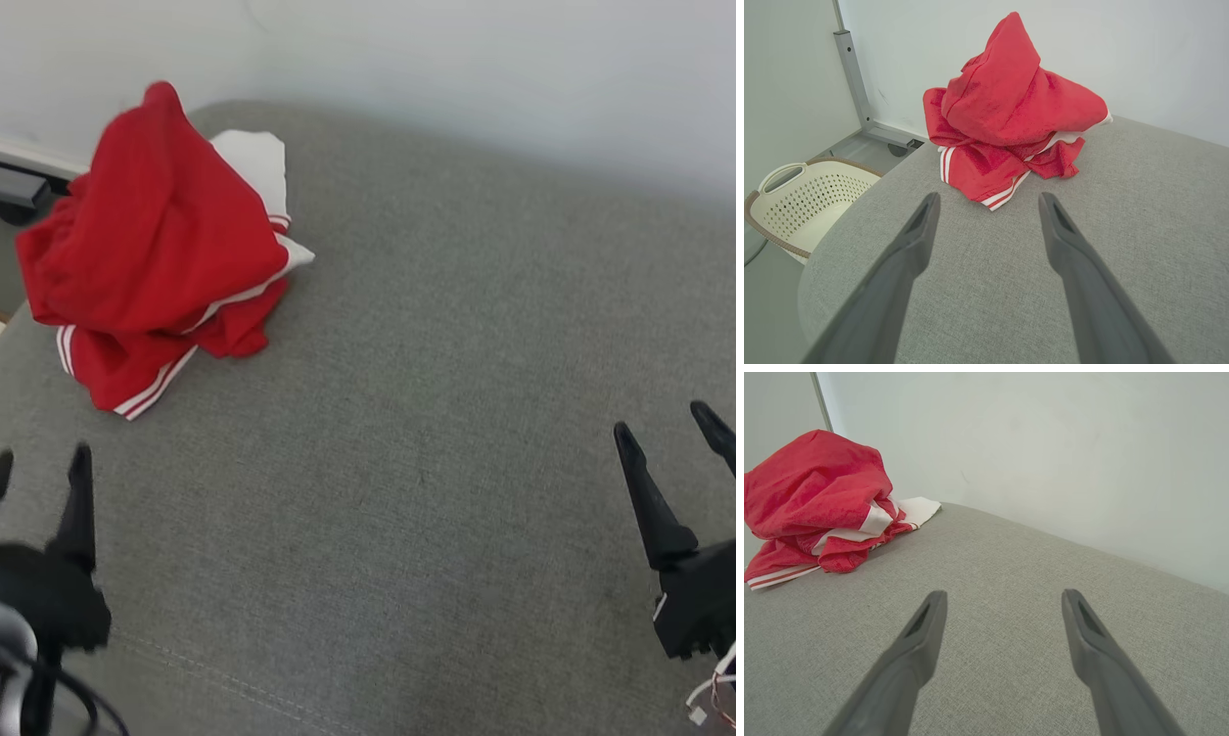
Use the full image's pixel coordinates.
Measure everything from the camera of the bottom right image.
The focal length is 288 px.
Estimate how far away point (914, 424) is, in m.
0.686
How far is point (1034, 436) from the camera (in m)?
0.512
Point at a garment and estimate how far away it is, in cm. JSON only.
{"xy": [815, 504], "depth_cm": 31.4}
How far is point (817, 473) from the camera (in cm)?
33.9
